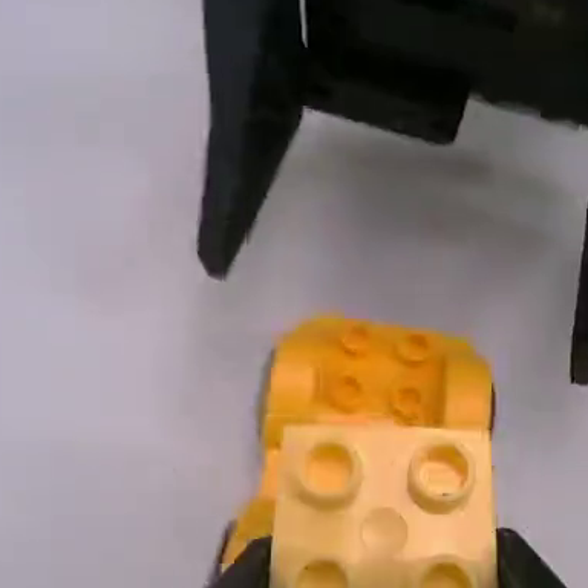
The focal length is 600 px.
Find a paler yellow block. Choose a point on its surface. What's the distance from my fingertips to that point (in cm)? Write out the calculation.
Where the fingertips would meet: at (385, 565), depth ~ 9.5 cm
Paler yellow block: at (385, 579), depth ~ 8.2 cm
Forward = object depth - fingertip depth = 8.2 - 9.5 = -1.3 cm
Right of the fingertips ~ 0.0 cm
Down from the fingertips ~ -0.3 cm
Straight-line distance = sqrt(forward**2 + right**2 + down**2) = sqrt((-1.3)**2 + 0.0**2 + (-0.3)**2) = 1.3 cm
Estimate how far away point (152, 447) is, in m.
0.17
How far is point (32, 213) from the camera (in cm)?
20.1
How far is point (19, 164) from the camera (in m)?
0.21
